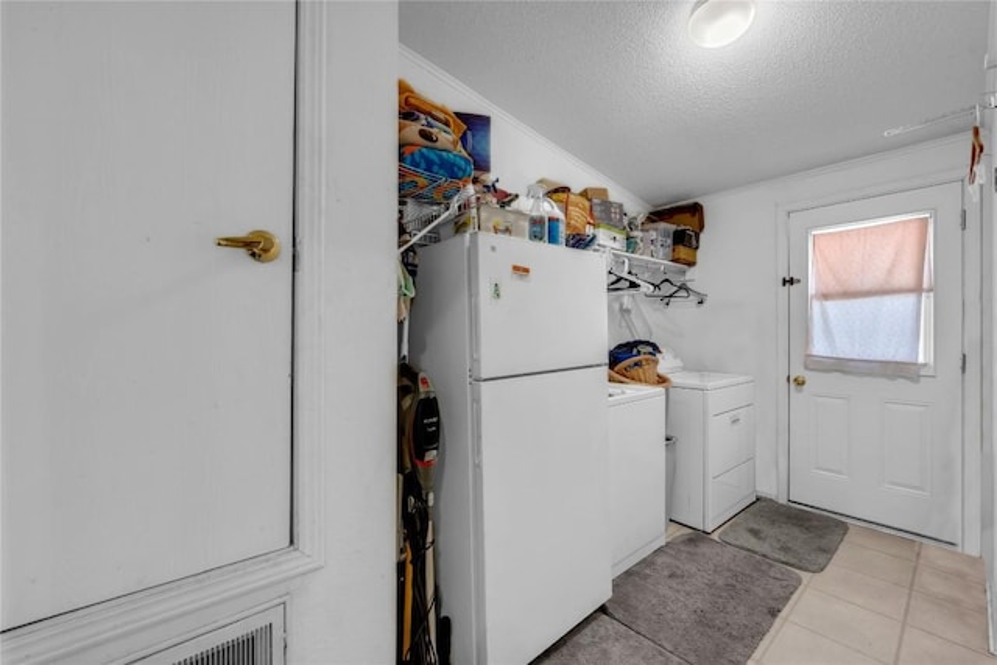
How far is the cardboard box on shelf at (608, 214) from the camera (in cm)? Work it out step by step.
Edge pixels: (592, 214), (626, 214)
True size ~ 21.4 cm
Size in the image = 626 - 592 = 34 px
Focal length ~ 390 px
Distance from the camera = focal length * true size / size in the image = 390 * 21.4 / 34 = 245.5 cm
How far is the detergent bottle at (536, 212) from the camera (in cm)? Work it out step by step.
Edge pixels: (537, 183), (537, 241)
True size ~ 23.9 cm
Size in the image = 241 - 183 = 58 px
Distance from the camera = focal length * true size / size in the image = 390 * 23.9 / 58 = 160.7 cm
